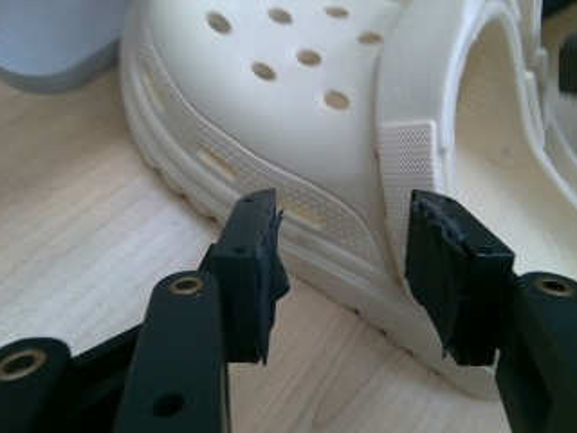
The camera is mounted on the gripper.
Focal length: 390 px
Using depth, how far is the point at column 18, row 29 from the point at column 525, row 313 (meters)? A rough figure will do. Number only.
0.22

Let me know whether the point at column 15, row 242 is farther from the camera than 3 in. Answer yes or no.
Yes.

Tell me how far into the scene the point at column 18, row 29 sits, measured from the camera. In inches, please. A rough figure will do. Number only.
7

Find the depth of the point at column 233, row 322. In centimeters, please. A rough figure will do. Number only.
8

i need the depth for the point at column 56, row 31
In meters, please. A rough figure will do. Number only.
0.18

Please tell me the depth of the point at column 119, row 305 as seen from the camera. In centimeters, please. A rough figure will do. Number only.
15

